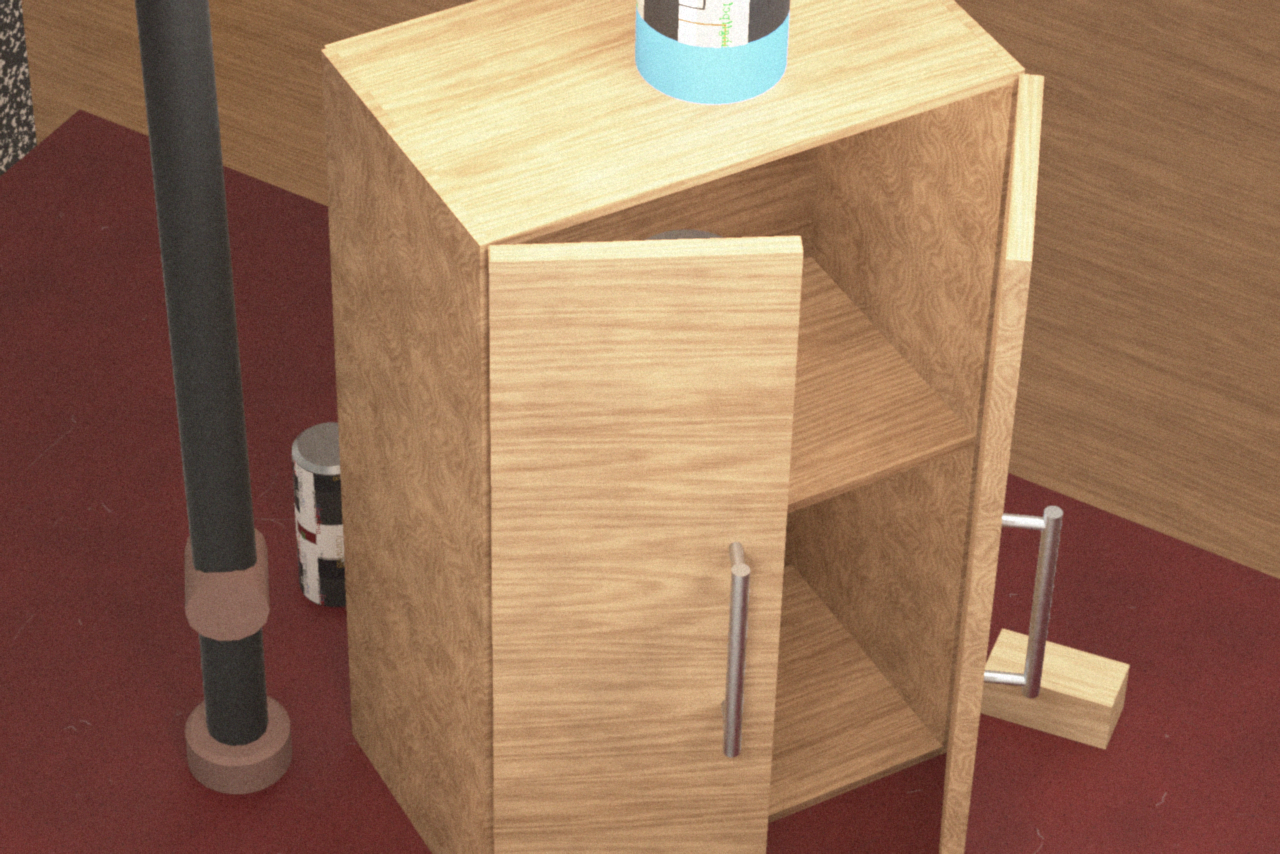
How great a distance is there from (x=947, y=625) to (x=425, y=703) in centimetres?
35.4

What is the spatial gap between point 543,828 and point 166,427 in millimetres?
586

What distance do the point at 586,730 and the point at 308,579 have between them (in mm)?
408

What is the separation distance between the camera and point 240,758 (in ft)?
8.107

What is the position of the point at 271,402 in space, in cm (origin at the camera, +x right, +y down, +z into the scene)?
(-27.5, -1.8, 279.0)

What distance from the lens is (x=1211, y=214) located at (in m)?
4.277

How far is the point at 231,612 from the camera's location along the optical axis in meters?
2.385

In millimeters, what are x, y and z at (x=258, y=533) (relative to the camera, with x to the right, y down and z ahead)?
(-247, 69, 2417)

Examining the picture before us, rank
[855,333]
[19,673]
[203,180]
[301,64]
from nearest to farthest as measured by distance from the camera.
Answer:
[203,180] < [855,333] < [19,673] < [301,64]

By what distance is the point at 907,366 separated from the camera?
2391 millimetres

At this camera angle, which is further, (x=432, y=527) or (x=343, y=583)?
(x=343, y=583)

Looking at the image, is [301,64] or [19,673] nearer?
[19,673]

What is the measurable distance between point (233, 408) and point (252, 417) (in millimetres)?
487

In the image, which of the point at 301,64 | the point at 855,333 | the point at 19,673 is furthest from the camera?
the point at 301,64

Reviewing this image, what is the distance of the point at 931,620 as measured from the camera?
2.483 metres

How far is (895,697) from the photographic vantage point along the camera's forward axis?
2.563 m

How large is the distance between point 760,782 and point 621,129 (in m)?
0.445

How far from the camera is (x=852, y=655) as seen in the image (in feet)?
8.505

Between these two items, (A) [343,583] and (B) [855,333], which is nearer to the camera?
(B) [855,333]

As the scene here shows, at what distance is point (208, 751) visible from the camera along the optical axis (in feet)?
8.118

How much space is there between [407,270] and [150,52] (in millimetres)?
191

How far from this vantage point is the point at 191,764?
98.24 inches

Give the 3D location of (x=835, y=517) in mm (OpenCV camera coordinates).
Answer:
(134, 62, 2568)
